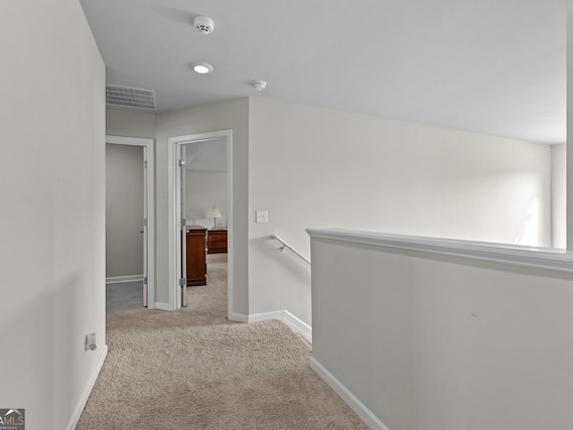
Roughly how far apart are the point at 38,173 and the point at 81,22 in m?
1.11

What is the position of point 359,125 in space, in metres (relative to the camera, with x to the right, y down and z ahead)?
(0.91, -1.13, 3.90)

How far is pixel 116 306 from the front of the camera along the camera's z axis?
3.77m

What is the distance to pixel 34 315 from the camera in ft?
3.92

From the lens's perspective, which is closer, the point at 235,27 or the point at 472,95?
the point at 235,27

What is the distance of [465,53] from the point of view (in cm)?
242

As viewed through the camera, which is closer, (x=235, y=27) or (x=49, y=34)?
(x=49, y=34)

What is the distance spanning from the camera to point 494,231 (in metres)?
5.18

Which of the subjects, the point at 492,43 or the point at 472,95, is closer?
the point at 492,43

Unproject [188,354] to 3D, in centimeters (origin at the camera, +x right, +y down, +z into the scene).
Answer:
(-78, 112, 247)

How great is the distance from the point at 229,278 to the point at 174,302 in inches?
31.5

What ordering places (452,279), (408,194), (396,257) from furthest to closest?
(408,194) > (396,257) > (452,279)

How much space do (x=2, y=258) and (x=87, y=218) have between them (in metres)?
1.03

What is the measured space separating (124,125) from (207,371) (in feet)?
9.35

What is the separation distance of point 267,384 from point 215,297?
2.28 m

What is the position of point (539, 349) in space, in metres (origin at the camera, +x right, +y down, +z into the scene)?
(0.75, 0.40, 0.93)

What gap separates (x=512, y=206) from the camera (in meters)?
5.34

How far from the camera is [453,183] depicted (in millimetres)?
4659

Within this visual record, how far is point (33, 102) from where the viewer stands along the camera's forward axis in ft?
3.88

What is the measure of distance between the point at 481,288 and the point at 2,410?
163cm

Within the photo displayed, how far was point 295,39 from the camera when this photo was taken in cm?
221

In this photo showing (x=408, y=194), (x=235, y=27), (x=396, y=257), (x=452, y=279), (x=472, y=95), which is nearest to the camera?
(x=452, y=279)

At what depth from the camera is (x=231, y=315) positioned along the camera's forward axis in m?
3.28
